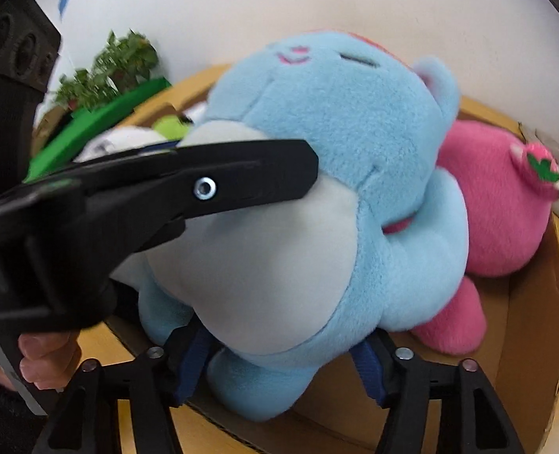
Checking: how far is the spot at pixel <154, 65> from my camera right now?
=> 83.3 centimetres
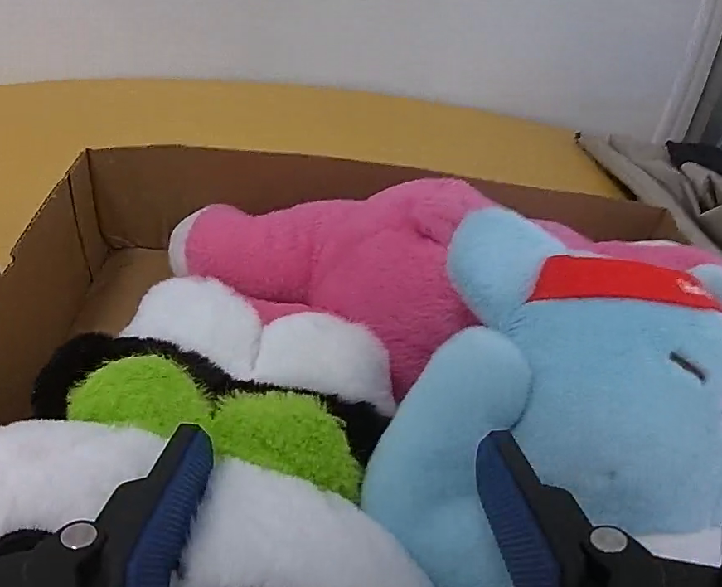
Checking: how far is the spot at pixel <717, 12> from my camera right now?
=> 62.3 centimetres
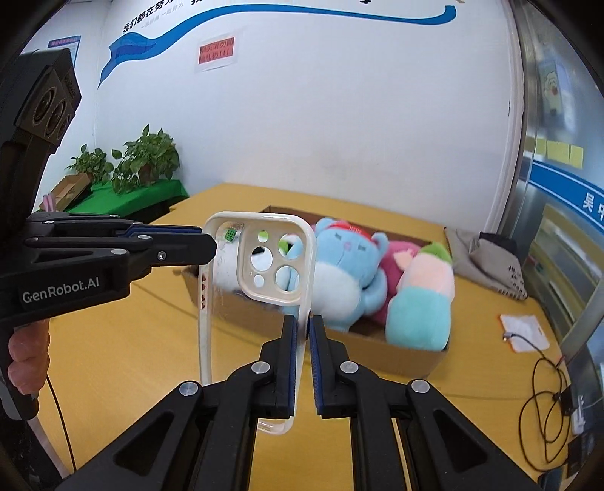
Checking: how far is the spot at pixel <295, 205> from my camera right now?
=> 85.2 centimetres
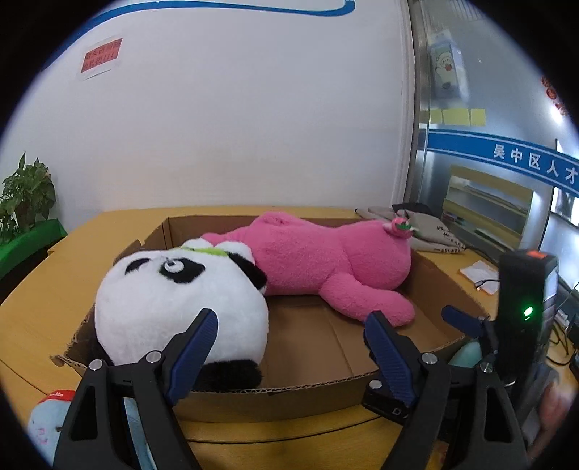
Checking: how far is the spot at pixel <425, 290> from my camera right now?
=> 29.9 centimetres
